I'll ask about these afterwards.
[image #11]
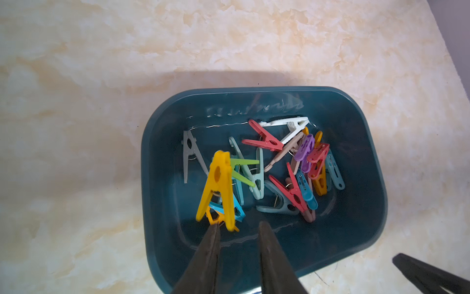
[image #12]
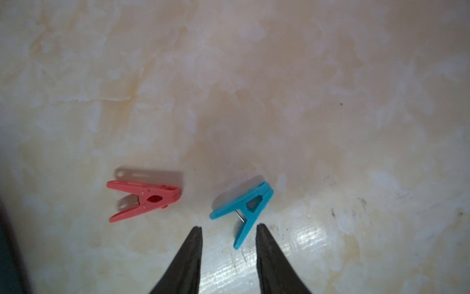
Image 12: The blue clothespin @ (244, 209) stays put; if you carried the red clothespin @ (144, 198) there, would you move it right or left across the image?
Right
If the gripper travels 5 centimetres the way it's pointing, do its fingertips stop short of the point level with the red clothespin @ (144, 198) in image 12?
No
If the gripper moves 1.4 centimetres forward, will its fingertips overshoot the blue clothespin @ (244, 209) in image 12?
No
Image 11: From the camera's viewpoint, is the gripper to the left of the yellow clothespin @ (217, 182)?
No
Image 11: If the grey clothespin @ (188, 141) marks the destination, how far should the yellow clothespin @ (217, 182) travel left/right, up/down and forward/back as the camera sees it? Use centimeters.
4.1 centimetres left, 2.9 centimetres up, 6.8 centimetres forward
